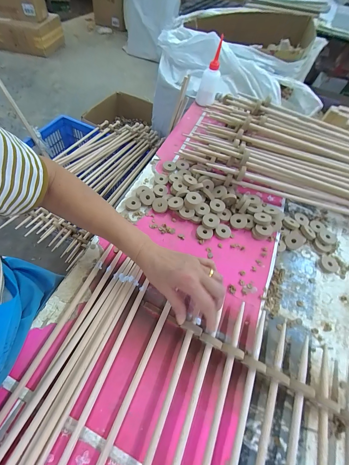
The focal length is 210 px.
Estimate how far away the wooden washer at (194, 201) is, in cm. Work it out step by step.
Edges: (184, 200), (202, 200)
Physical size ≈ 4.1 cm
Size in pixels = 202 - 184 = 18 px
Distance = focal length · physical size / size in pixels = 210 · 4.1 / 18 = 47.8 cm
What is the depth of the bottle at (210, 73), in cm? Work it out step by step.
Edges: (222, 33), (200, 106)
Physical size ≈ 23.6 cm
Size in pixels = √((222 - 200)² + (106 - 33)²) = 76 px
Distance = focal length · physical size / size in pixels = 210 · 23.6 / 76 = 65.2 cm
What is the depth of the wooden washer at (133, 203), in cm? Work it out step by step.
Edges: (124, 204), (141, 204)
Physical size ≈ 3.9 cm
Size in pixels = 141 - 124 = 17 px
Distance = focal length · physical size / size in pixels = 210 · 3.9 / 17 = 48.2 cm
